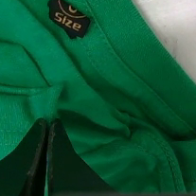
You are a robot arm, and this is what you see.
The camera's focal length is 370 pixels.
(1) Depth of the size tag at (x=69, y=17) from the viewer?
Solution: 0.138 m
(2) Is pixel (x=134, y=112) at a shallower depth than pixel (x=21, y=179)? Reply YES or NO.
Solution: NO
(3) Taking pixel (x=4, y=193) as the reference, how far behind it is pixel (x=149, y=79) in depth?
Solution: 0.075 m
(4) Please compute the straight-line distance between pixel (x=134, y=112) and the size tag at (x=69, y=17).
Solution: 0.049 m
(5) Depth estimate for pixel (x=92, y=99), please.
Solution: 0.152 m
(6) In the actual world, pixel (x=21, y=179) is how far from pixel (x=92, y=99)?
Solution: 0.071 m
